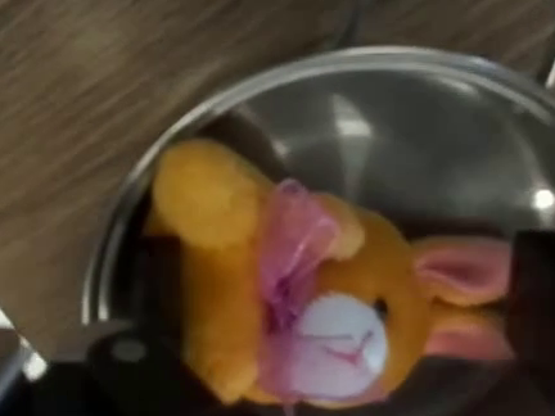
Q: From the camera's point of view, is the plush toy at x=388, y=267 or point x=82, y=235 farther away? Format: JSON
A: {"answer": "point x=82, y=235"}
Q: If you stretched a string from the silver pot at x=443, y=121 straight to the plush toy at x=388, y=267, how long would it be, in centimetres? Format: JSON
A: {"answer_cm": 2.9}
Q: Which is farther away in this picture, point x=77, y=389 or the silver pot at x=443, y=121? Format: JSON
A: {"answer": "silver pot at x=443, y=121"}
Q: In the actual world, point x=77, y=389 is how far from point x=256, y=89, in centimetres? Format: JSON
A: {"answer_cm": 6.4}
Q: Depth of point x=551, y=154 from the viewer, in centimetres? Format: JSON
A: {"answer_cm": 16.6}
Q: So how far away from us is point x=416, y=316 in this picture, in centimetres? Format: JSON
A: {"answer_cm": 15.9}
